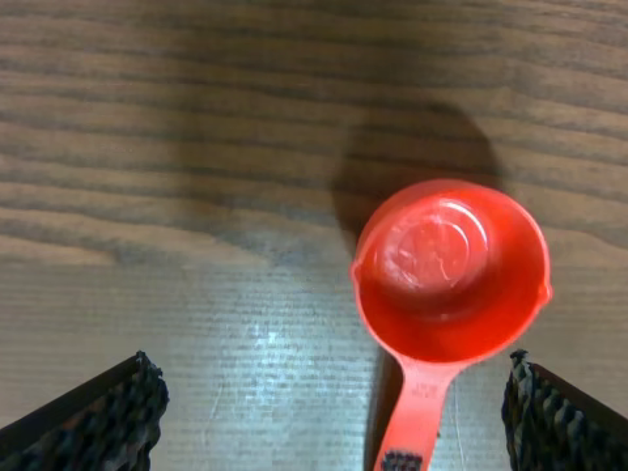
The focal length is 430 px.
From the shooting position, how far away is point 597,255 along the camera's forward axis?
0.546 ft

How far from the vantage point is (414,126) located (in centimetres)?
15.9

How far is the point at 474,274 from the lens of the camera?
16.0 centimetres

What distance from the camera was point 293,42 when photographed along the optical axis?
155 mm

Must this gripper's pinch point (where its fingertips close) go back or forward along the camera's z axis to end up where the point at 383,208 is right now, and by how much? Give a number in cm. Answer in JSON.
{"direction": "forward", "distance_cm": 4.8}

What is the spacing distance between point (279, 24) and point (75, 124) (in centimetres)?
8.4

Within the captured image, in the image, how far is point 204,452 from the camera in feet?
0.598

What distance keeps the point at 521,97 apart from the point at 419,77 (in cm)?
4.0

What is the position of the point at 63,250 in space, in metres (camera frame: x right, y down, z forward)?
(-0.096, 0.006, 0.169)

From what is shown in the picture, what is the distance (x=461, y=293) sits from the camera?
6.40 inches

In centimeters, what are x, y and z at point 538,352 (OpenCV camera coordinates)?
(9.5, 5.0, 17.3)

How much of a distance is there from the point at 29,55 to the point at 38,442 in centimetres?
14.8

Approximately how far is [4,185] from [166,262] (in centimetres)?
6.6

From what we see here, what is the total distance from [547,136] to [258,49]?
115 millimetres

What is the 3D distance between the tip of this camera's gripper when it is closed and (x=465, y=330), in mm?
79

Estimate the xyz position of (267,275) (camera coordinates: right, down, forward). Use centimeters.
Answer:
(-1.8, 1.6, 16.9)

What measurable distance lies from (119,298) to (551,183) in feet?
0.579

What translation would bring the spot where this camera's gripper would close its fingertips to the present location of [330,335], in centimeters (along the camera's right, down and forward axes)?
(0.2, 0.7, 7.8)

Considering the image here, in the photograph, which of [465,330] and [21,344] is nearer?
[465,330]

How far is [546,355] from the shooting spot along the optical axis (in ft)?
0.570

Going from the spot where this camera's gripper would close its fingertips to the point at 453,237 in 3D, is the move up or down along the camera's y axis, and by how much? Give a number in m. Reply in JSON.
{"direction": "up", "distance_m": 0.033}

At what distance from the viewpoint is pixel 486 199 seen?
13.3 cm

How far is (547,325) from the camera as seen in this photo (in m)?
0.171
